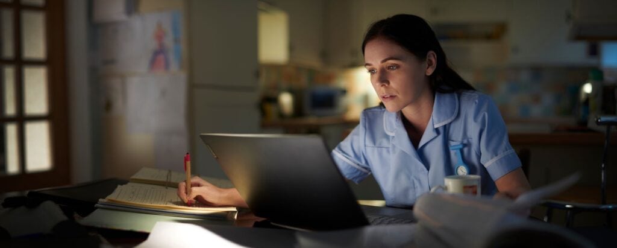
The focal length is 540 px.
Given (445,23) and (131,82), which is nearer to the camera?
(131,82)

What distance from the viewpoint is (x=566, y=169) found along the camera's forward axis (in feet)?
8.10

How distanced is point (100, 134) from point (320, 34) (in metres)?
2.71

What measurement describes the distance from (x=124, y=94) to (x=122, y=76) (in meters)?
0.11

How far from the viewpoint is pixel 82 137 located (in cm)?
327

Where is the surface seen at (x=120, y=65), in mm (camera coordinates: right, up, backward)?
(-1126, 351, -3244)

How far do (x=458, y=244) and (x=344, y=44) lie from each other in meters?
5.01

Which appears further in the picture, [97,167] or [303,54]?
[303,54]

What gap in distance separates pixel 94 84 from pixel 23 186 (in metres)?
0.75

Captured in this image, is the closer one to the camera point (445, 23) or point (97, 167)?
point (97, 167)

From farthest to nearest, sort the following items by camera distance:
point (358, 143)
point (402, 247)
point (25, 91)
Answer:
point (25, 91) > point (358, 143) > point (402, 247)

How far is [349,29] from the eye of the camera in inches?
218

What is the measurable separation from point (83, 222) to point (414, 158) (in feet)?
2.50

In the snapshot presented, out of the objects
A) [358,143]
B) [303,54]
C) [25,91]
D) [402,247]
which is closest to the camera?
[402,247]

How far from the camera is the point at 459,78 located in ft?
4.76

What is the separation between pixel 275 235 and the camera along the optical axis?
916mm

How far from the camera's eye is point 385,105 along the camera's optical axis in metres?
1.32

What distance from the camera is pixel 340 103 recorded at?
5.70m

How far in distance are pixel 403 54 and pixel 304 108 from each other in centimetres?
402

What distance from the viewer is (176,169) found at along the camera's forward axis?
306 cm

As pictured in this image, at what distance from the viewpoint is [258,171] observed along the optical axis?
3.05ft

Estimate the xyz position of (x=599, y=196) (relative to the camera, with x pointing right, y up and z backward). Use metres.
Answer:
(1.07, -0.27, -1.98)

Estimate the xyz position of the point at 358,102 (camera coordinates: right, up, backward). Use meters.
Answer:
(0.55, 0.24, -6.02)
